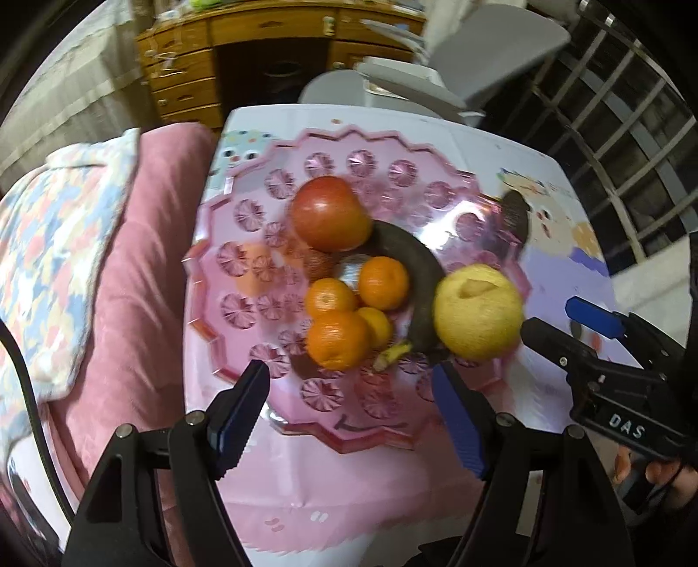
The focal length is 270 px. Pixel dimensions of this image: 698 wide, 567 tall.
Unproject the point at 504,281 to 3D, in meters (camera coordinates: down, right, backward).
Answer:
(-0.011, 0.110, -0.166)

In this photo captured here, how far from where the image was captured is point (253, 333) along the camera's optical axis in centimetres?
18.6

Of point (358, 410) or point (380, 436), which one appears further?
point (358, 410)

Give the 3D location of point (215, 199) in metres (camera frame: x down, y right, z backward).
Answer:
(-0.075, -0.104, -0.184)

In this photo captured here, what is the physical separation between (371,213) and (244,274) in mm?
140

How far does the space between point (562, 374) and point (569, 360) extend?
0.229m

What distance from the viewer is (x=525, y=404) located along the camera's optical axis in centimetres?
23.5

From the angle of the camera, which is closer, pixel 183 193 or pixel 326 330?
pixel 326 330

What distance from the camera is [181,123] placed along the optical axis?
45.5 centimetres

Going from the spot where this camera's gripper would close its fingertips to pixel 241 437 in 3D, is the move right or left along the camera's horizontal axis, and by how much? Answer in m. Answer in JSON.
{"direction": "left", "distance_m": 0.038}

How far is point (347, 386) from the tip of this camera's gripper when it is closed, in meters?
0.068

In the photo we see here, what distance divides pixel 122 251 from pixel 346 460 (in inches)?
19.17

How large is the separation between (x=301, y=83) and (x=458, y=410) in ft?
5.257

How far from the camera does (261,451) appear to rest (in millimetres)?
194

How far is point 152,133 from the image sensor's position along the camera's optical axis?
0.434 metres

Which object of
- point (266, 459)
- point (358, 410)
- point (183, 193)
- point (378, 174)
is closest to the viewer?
point (358, 410)

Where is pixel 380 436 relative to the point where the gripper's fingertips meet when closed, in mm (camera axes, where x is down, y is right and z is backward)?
(52, 20, -18)

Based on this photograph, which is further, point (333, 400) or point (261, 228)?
point (261, 228)

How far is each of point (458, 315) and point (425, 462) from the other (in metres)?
0.148

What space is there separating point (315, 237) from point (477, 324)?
13.3 cm

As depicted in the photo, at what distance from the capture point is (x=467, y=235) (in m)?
0.242

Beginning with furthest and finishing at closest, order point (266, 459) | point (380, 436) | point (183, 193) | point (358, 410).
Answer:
point (183, 193) → point (266, 459) → point (358, 410) → point (380, 436)

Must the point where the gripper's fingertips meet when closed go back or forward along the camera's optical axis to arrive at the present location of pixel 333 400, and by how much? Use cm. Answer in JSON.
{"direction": "forward", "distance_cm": 4.3}

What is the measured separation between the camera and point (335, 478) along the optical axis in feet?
0.636

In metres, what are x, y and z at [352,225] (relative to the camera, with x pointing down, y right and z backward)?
(-0.054, 0.003, -0.202)

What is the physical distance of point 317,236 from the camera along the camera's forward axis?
203mm

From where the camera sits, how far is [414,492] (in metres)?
0.196
